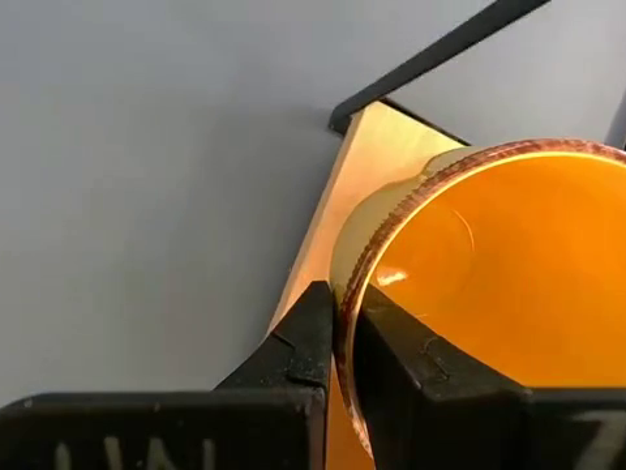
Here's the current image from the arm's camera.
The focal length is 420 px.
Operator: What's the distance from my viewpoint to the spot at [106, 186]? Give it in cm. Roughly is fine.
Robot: About 20cm
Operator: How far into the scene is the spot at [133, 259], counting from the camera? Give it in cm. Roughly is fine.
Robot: About 21cm
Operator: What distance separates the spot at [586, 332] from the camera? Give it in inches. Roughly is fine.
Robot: About 5in
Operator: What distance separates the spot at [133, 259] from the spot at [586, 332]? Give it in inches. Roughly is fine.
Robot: About 8in
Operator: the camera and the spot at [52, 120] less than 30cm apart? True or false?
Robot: True
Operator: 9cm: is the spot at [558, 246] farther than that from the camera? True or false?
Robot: True
